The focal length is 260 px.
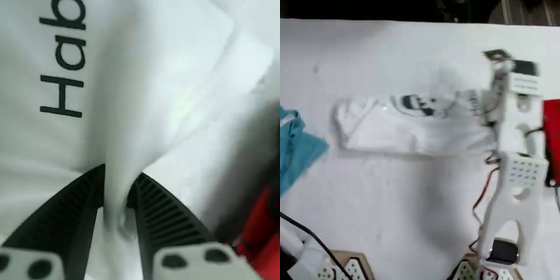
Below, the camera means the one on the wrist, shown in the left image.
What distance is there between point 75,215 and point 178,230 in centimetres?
3.8

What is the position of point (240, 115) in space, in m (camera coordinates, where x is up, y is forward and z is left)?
(0.013, 0.140, -0.053)

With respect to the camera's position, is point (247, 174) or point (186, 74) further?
point (247, 174)

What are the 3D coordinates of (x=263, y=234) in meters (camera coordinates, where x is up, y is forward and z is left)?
(-0.048, 0.137, -0.063)

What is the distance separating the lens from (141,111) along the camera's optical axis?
0.409ft

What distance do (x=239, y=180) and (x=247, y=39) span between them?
79 millimetres

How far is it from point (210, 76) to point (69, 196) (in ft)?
0.273

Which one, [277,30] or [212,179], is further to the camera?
[212,179]

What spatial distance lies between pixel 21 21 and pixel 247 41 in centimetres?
10.2

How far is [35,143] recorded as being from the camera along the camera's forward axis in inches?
5.72

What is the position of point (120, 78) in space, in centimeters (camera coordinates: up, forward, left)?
(2.8, 12.1, 0.9)

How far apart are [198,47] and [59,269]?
101mm

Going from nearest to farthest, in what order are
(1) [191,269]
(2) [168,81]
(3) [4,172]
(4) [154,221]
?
(1) [191,269] < (4) [154,221] < (2) [168,81] < (3) [4,172]

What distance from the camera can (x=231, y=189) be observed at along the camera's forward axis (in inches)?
6.31

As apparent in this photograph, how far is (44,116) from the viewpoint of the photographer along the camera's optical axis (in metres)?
0.138

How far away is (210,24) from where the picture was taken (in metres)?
0.115

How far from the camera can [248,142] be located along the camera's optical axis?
147 mm

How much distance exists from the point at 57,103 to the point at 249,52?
95mm

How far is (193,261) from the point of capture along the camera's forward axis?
2.91 inches

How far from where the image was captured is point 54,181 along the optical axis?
156 millimetres

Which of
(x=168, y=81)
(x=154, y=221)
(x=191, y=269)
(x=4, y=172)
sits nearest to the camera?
(x=191, y=269)

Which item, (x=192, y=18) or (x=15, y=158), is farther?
(x=15, y=158)

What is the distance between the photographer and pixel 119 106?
4.96 inches
